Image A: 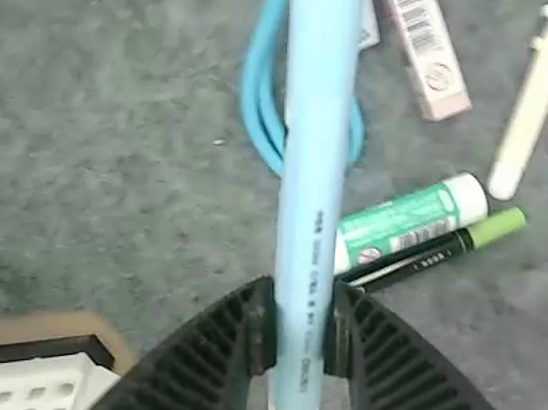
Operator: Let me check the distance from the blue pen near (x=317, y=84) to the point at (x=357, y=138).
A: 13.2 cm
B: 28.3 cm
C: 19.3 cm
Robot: A: 13.2 cm
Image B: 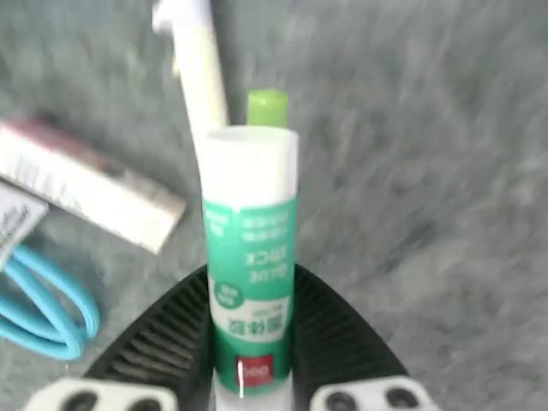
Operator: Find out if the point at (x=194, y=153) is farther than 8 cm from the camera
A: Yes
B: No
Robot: A: Yes
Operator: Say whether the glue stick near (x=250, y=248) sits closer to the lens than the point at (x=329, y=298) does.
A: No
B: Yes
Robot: B: Yes
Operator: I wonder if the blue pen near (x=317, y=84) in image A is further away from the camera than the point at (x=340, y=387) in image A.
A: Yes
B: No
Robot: B: No
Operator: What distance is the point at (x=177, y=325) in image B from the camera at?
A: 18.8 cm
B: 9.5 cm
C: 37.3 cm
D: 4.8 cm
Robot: B: 9.5 cm
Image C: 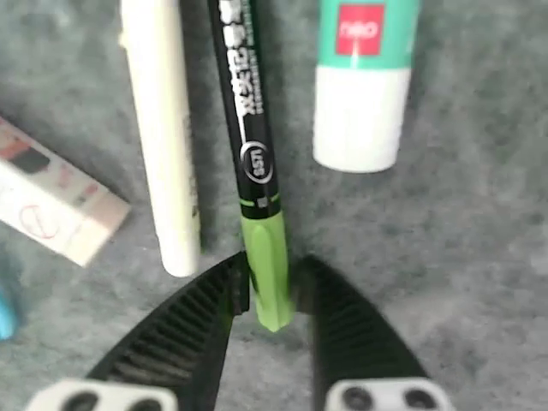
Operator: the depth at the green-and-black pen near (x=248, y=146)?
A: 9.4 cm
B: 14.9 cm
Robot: A: 9.4 cm
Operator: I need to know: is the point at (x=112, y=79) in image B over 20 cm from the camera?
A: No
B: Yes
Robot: A: No
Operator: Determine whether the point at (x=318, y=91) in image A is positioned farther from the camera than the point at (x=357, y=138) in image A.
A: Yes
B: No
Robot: B: No
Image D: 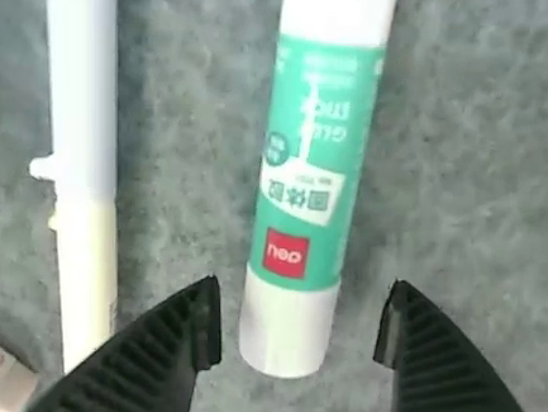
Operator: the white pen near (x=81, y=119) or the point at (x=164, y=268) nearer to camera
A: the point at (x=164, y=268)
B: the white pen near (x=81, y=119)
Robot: B: the white pen near (x=81, y=119)
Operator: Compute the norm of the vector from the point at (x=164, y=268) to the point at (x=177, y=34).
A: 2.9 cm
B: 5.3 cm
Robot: B: 5.3 cm
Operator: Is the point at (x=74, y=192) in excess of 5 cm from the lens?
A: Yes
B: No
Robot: A: Yes
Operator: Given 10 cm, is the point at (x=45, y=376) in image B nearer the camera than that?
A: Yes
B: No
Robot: B: No
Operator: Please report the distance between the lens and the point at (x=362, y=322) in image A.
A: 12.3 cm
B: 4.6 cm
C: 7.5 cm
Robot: A: 12.3 cm
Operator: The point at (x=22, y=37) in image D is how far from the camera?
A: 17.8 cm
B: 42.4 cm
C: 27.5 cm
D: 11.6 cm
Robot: D: 11.6 cm
